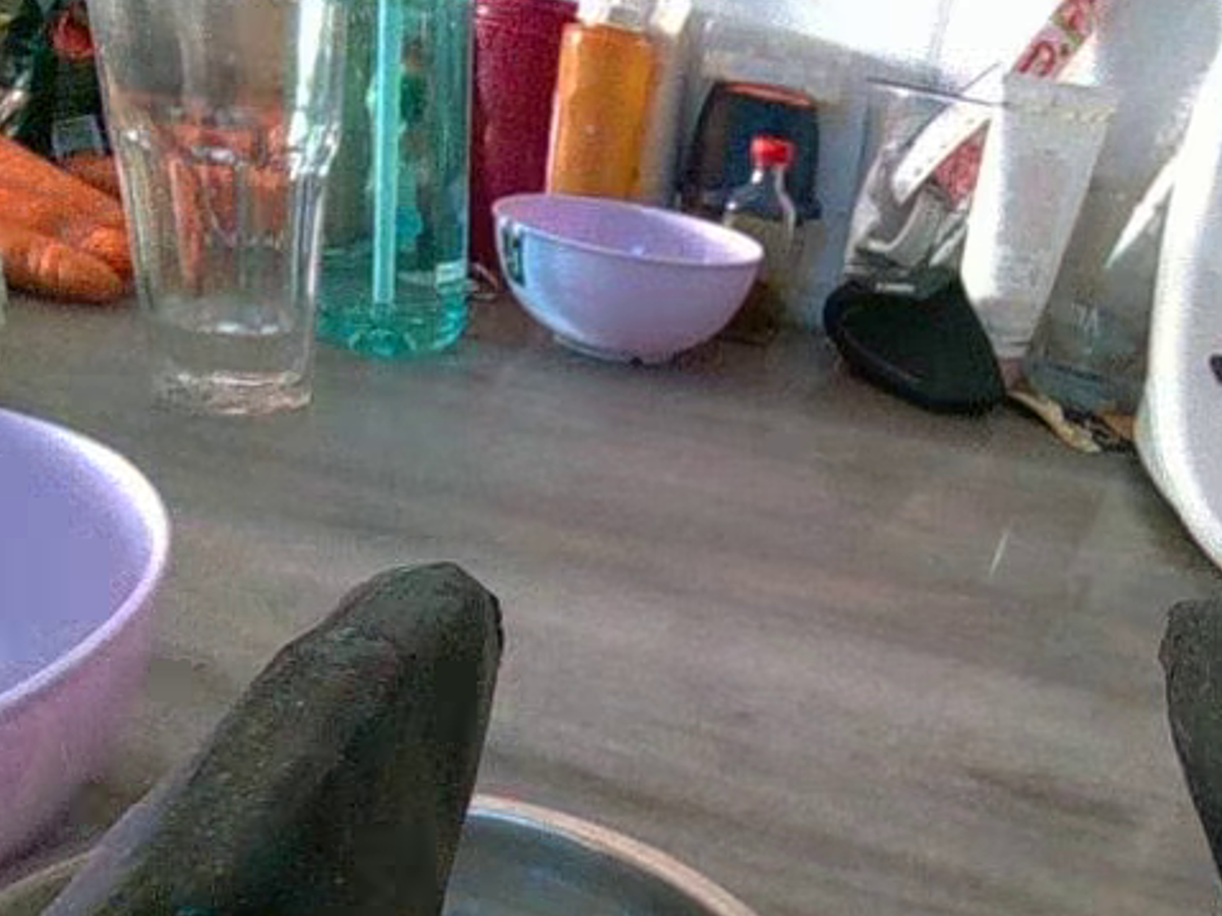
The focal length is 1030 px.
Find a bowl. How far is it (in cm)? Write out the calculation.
Position in the image: (633, 284)
Edges: (500, 257), (741, 305)
Size in pixels = √((741 - 500)² + (305 - 257)²) = 246 px
Real size ≈ 12.2 cm
Distance = focal length · real size / size in pixels = 1030 · 12.2 / 246 = 51.1 cm
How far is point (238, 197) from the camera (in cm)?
35.6
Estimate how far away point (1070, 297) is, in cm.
59.9
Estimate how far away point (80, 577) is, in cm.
19.4
